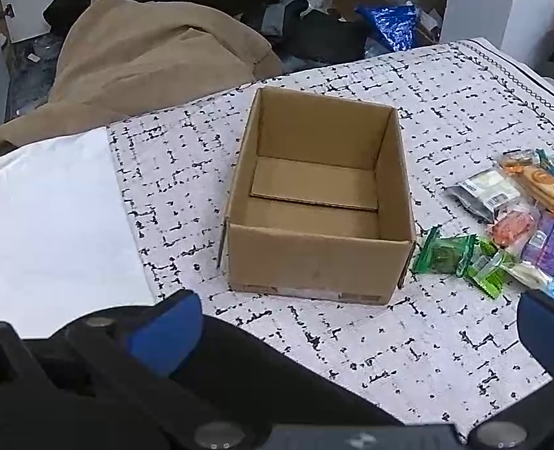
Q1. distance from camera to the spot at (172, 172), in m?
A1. Seen from the camera, the spot at (172, 172) lies at a depth of 0.570 meters.

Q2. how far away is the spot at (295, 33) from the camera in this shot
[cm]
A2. The spot at (295, 33) sits 157.2 centimeters from the camera.

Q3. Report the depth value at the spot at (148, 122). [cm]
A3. The spot at (148, 122) sits 63.7 centimeters from the camera.

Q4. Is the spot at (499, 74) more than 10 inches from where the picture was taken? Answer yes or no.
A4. Yes.

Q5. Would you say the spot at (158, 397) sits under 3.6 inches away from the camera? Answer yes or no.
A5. Yes.

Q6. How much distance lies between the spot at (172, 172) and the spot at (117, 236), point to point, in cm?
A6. The actual distance between the spot at (172, 172) and the spot at (117, 236) is close to 11.0 centimeters.

